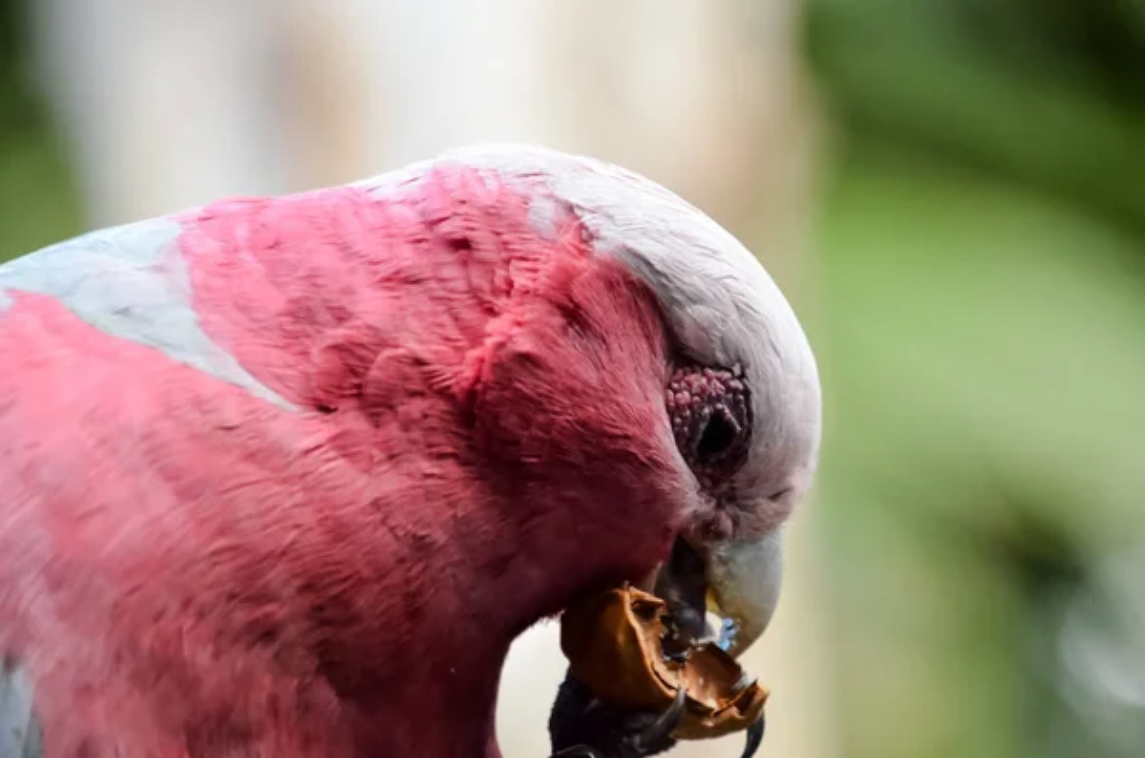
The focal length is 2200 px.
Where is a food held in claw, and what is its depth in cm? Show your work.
Location: (653, 671)
Opposite edges: (563, 615), (758, 720)
Span in the image = √((758 − 563)² + (720 − 615)²) = 221 px
Real span ≈ 2.8 cm
Depth = focal length × real span / span in the image = 2200 × 2.8 / 221 = 27.9 cm
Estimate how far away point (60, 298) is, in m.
0.26
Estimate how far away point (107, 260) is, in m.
0.27
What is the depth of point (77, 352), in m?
0.26
